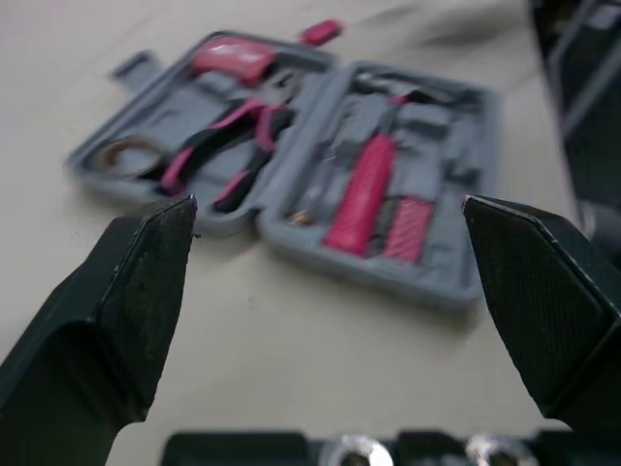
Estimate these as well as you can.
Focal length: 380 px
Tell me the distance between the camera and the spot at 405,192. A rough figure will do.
About 22 cm.

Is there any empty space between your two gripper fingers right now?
Yes, they're apart.

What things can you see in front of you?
I see an open grey tool case holding pliers, a hammer, a roll of tape and other pink tools on a pale surface.

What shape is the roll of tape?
A round ring.

